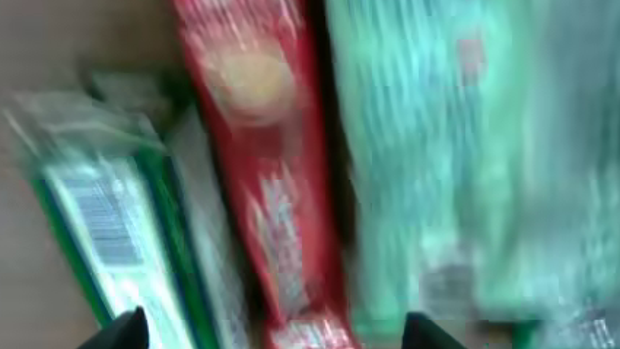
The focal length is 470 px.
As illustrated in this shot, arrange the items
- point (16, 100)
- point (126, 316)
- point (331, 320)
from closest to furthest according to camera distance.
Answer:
1. point (126, 316)
2. point (16, 100)
3. point (331, 320)

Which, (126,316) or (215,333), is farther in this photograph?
(215,333)

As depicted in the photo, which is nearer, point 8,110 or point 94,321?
point 8,110

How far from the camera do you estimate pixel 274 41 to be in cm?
9.2

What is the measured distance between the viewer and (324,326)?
130 mm

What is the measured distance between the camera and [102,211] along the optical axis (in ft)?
0.290

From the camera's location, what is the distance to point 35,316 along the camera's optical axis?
14.2 centimetres

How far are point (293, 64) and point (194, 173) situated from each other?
3.0 centimetres

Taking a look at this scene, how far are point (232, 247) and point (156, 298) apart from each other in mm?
23

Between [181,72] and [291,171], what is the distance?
3.6 centimetres

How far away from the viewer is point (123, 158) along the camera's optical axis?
0.084 m

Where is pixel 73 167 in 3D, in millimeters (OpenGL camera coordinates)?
(-43, 1, -83)

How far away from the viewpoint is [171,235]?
0.310 feet

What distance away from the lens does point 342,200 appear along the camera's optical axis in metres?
0.116

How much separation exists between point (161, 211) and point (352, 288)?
59 mm

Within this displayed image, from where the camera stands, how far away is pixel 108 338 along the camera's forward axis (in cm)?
7.7

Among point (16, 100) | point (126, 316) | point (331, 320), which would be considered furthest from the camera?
point (331, 320)

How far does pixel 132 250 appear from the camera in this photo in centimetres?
9.4

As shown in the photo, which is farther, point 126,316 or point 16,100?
point 16,100

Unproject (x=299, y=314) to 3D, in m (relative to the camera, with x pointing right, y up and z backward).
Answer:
(-0.003, -0.037, -0.126)

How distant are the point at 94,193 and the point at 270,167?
3.7cm

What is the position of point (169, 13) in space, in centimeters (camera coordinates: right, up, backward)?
(-3.2, 3.6, -10.3)

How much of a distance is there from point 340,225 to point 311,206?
12 millimetres
